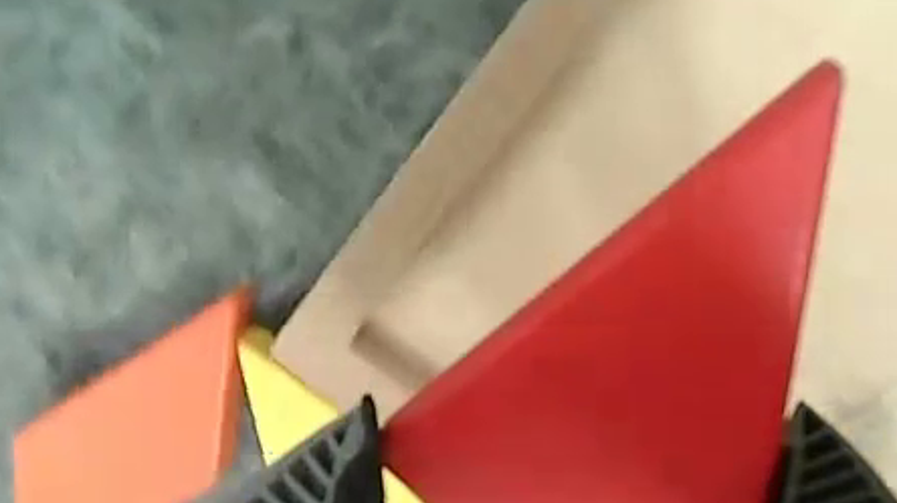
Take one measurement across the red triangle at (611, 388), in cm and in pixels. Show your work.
Real size ≈ 3.7 cm
Opposite edges: (461, 361), (783, 419)
Size in pixels = sqrt((783 - 461)^2 + (419 - 361)^2) = 327 px
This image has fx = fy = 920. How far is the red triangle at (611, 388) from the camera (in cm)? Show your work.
Depth = focal length * real size / size in pixels = 920 * 3.7 / 327 = 10.4 cm
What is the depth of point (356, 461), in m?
0.10
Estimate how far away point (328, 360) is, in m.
0.14
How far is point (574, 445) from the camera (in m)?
0.11
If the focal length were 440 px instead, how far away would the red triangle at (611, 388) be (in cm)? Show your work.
Depth = focal length * real size / size in pixels = 440 * 3.7 / 327 = 5.0 cm
